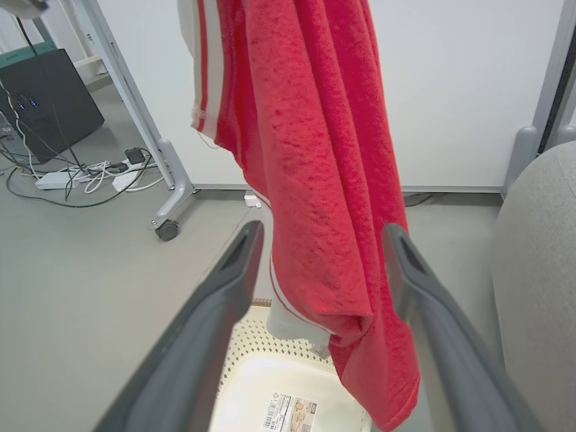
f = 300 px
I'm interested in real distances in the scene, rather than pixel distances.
| distance the point at 167,350 to the point at 95,239 | 114.4 cm |
| depth to the point at 11,296 | 90.9 cm |
| the point at 20,173 observed depth | 164.4 cm |
| the point at 401,268 range from camera | 8.2 cm |
| farther from lens, the point at 95,239 or the point at 69,135 | the point at 69,135 |
| the point at 167,350 z-depth | 6.5 cm |
